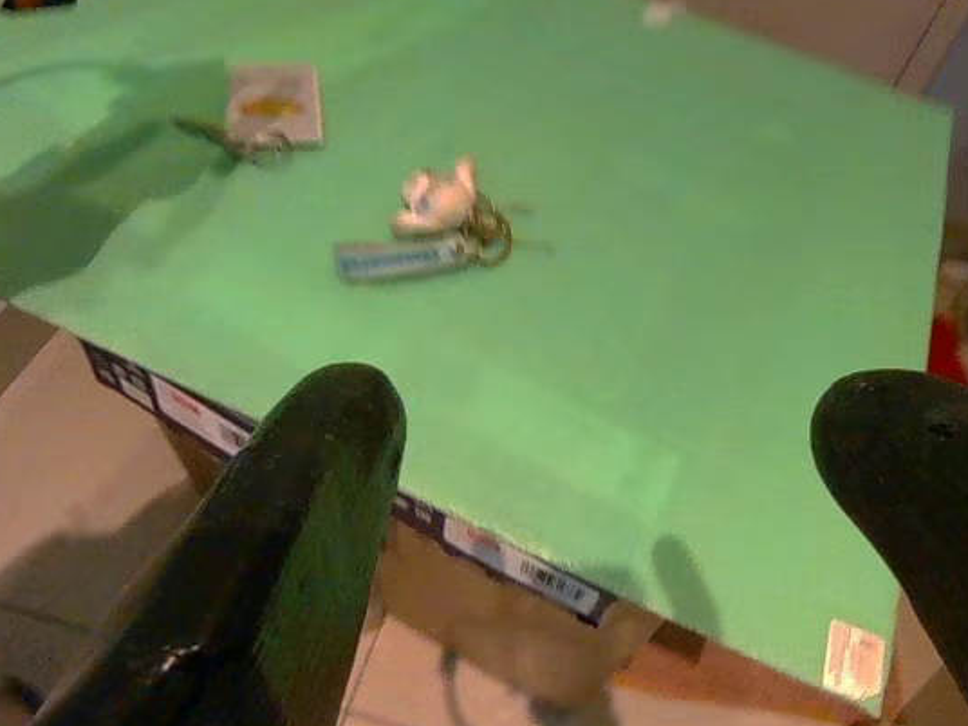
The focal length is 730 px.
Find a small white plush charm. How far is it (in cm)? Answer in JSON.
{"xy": [436, 201], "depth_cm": 37.2}
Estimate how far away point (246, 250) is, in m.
0.366
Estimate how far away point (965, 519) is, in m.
0.073
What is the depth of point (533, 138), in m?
0.454
